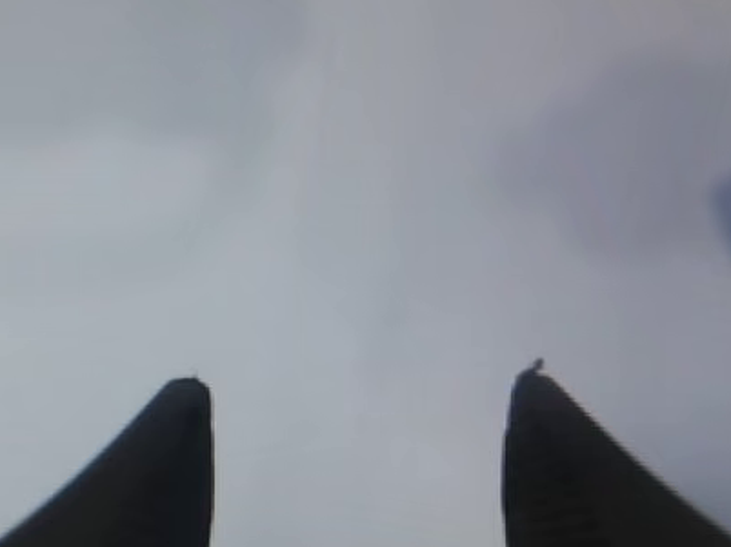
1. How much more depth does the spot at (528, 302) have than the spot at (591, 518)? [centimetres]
About 20.0 cm
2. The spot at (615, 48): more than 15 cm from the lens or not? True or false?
True
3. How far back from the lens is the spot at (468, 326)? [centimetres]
About 28.7 cm
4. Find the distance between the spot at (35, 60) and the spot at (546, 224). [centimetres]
About 16.4 cm
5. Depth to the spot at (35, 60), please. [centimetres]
About 25.9 cm
